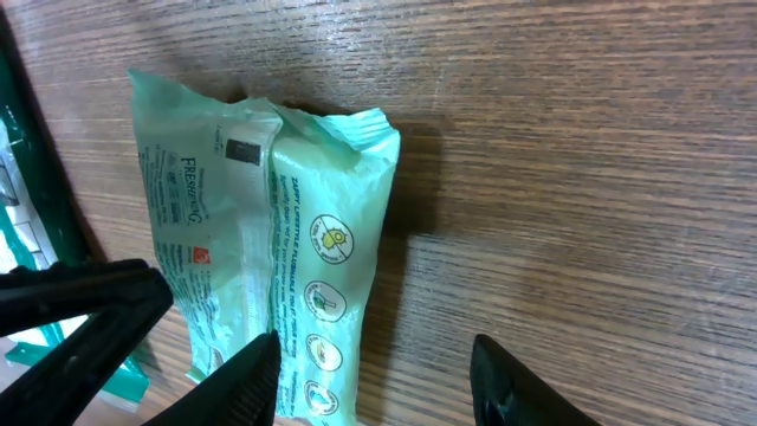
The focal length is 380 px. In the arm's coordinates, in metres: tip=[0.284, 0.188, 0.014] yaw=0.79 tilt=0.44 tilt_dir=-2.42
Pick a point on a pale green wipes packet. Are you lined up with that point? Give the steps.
Pale green wipes packet: pixel (266, 175)
Where the gripper would land: (412, 295)
Error right in the image ≈ -0.031 m
Error up in the image ≈ 0.040 m
Image right, in the arm's axes = (cos(yaw), sin(yaw)) = (cos(0.79), sin(0.79)) = (0.704, 0.710)
Image up, in the arm's axes = (-sin(yaw), cos(yaw)) = (-0.710, 0.704)
Move = error right · image right + error up · image up = -0.031 · (0.704, 0.710) + 0.040 · (-0.710, 0.704) = (-0.050, 0.006) m
Goal = tip + move = (0.284, 0.188) + (-0.050, 0.006) = (0.234, 0.194) m
Length of the move = √((-0.050)² + 0.006²) = 0.050 m
Lined up (within 0.02 m)? 0.050 ≥ 0.02, so no
